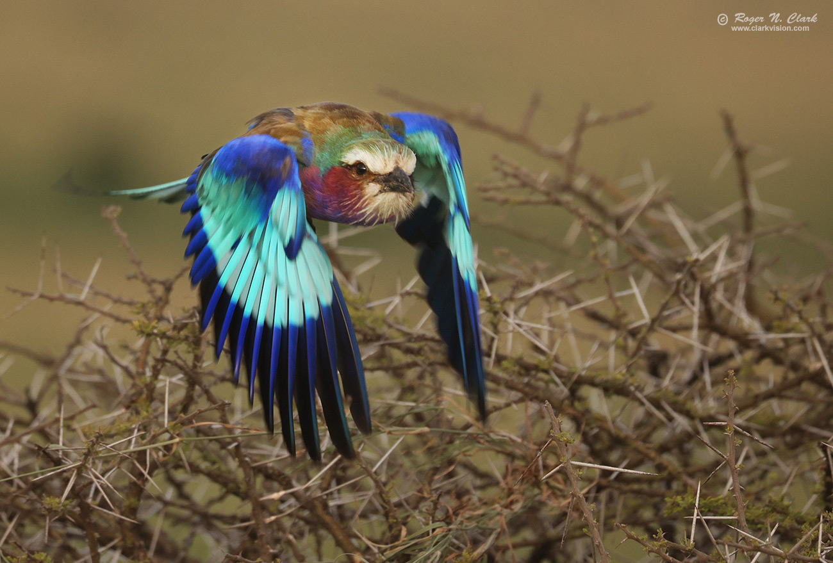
Depth of the lilac-breasted roller at (294, 266) from the viewer? Approx. 22.8 inches.
